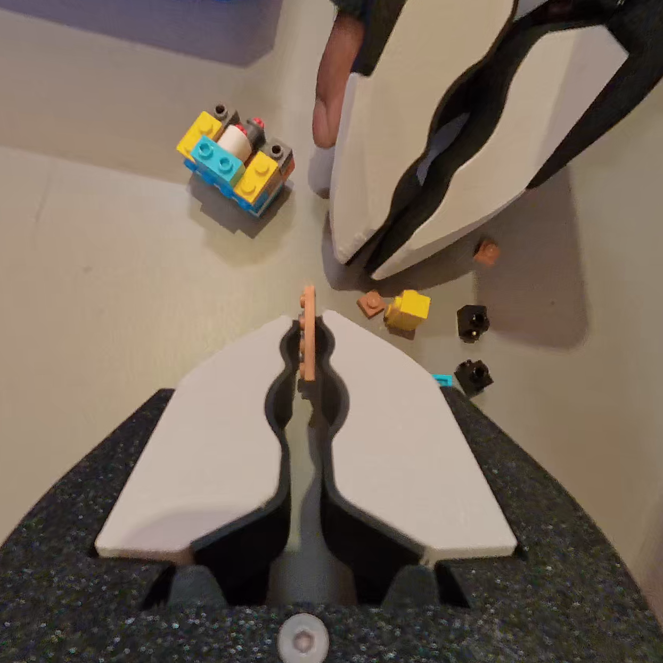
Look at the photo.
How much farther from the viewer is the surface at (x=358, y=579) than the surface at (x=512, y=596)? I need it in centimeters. 7.8 cm
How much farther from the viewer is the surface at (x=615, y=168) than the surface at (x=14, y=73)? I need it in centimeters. 4.6 cm
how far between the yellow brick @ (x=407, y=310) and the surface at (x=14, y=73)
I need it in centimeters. 17.4 cm
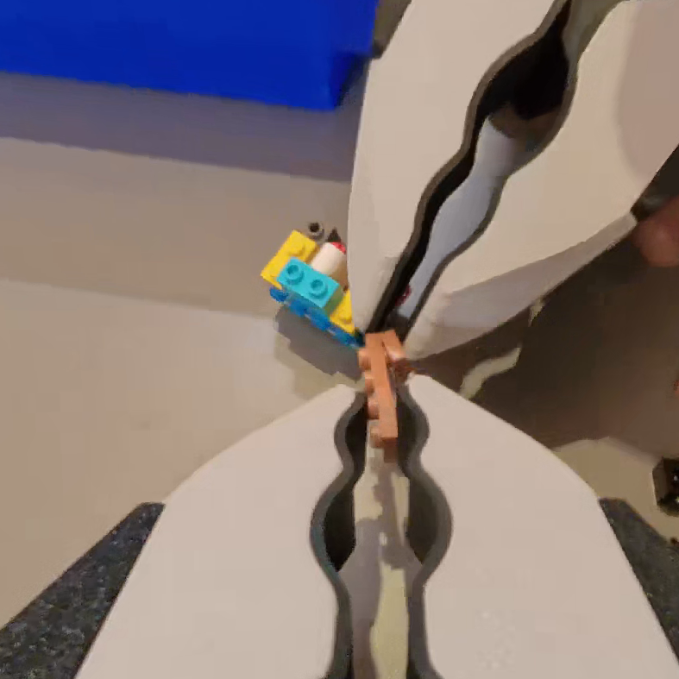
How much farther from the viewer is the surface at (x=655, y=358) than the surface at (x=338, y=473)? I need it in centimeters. 9.7 cm
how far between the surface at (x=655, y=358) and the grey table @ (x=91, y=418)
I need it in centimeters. 16.1 cm
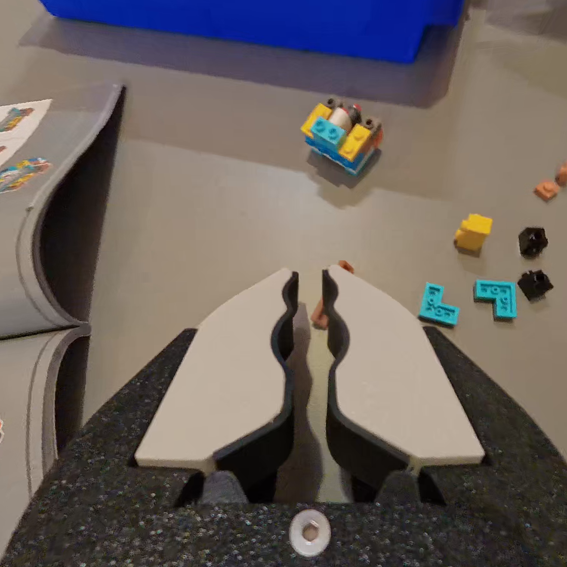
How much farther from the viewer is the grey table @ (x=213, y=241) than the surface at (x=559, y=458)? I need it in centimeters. 12.6 cm
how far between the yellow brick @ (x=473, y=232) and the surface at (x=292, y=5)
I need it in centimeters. 17.0 cm
